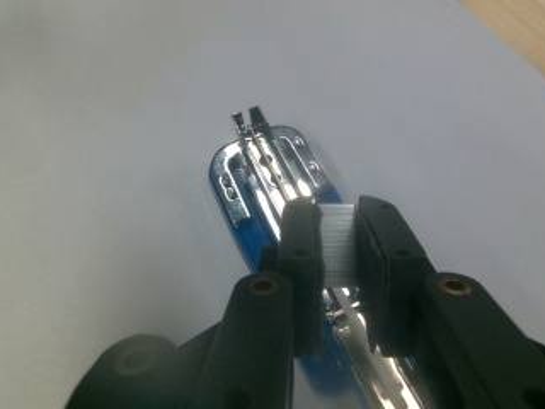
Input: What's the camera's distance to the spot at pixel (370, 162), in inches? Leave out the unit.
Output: 8.1
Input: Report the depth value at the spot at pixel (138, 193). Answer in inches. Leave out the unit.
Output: 8.4
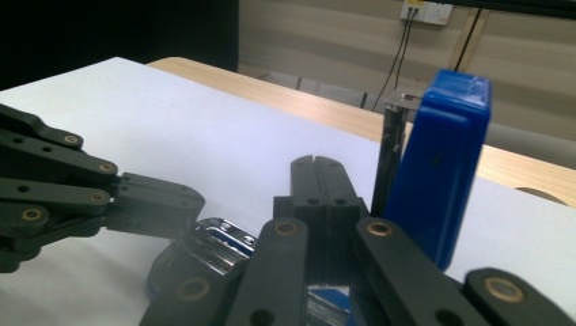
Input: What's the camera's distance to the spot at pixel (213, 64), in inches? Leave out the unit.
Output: 44.1
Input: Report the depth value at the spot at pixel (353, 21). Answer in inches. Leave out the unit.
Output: 48.3
